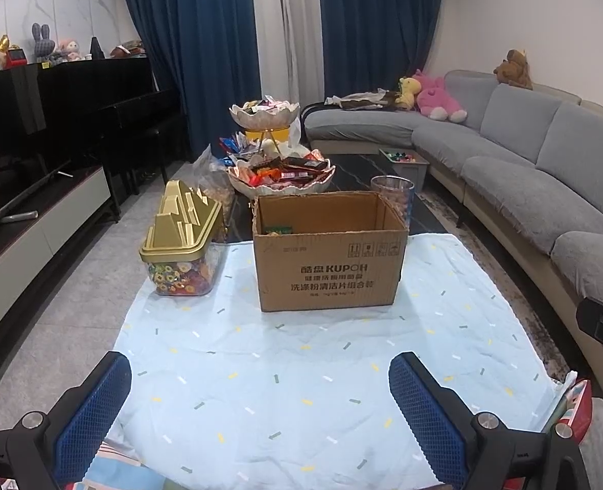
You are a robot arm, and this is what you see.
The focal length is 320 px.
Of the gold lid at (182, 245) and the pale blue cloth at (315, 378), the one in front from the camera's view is the pale blue cloth.
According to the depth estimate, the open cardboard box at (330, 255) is 466 mm from the camera.
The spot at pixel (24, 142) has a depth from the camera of 1141 mm.
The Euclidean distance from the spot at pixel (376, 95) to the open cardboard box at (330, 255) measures 2318 mm.
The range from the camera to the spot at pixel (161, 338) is 465 mm.
